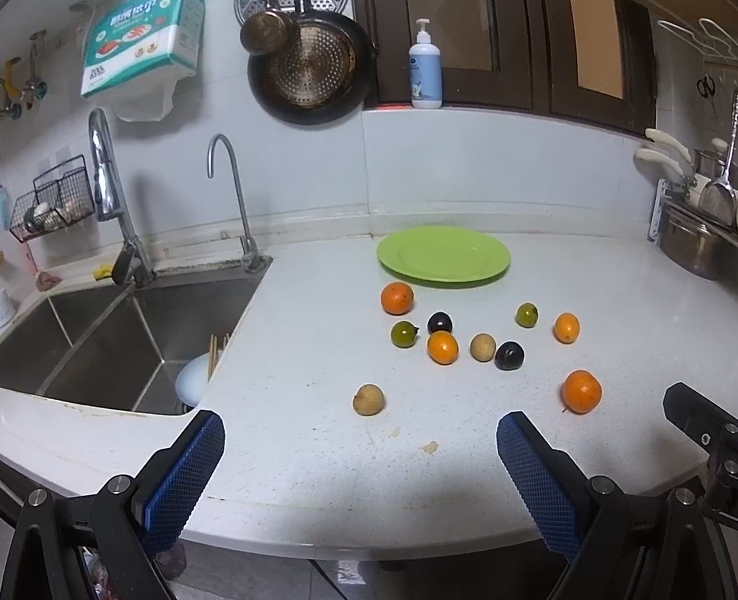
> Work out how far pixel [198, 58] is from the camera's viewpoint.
Its depth is about 18.3 inches.
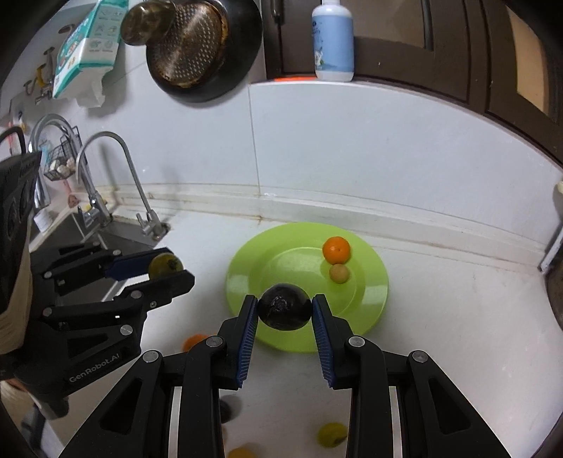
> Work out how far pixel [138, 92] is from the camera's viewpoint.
Its depth is about 11.5 inches.
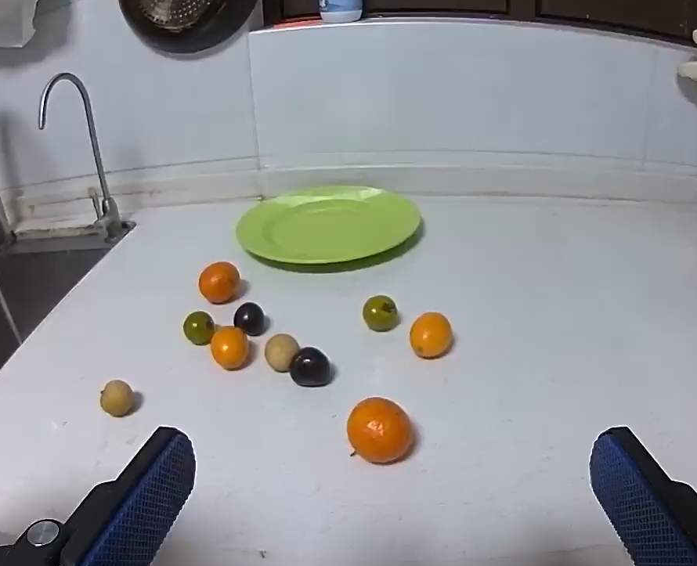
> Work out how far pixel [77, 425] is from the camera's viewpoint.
Its depth is about 12.5 inches.
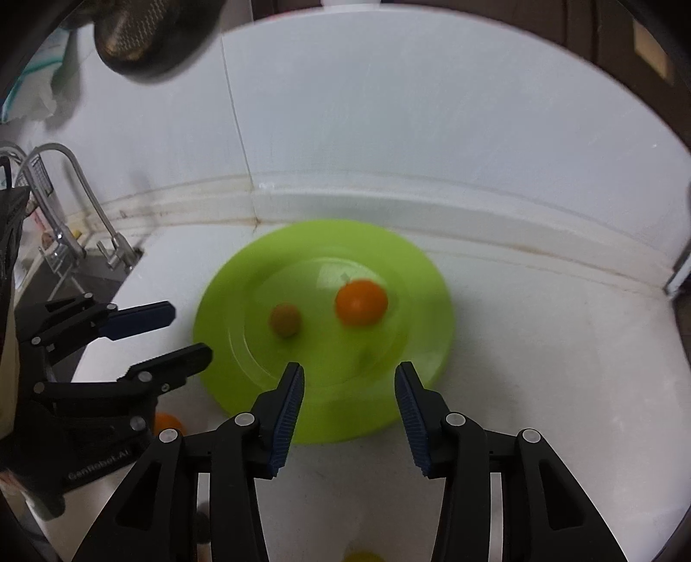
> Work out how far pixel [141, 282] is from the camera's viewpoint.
Its depth is about 10.6 inches.
